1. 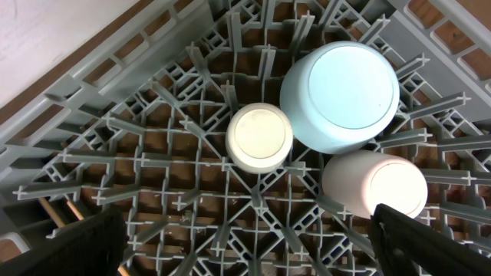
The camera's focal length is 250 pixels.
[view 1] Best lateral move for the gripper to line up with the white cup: right.
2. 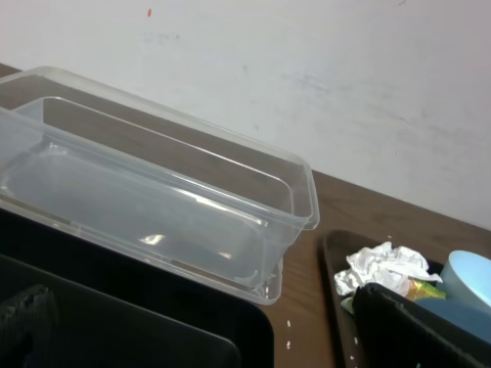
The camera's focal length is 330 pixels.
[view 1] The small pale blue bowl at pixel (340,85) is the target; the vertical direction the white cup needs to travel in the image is up.
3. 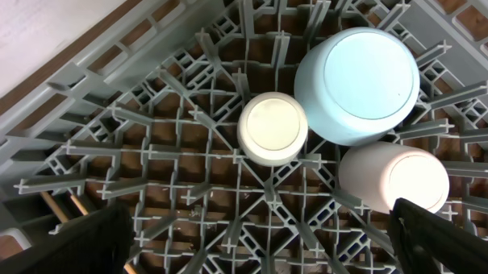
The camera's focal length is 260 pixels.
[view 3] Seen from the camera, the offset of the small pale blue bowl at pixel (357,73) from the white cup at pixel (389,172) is 23 millimeters to the left, 85 millimeters up and 12 millimeters forward.
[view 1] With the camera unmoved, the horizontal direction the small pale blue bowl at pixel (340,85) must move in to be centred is left.
